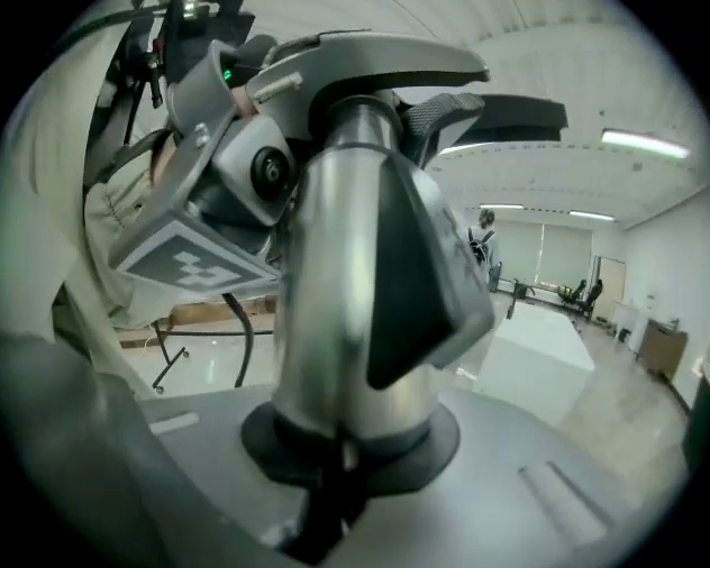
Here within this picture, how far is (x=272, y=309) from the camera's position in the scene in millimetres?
2187

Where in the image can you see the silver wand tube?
[343,278]

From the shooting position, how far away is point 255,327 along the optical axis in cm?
178.0

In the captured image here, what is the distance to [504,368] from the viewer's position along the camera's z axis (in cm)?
77.4

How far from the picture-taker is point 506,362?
773mm

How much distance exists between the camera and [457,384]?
1.096 m

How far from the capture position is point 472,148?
187.5 cm

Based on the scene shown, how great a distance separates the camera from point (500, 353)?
0.807 metres

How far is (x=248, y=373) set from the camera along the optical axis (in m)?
1.092
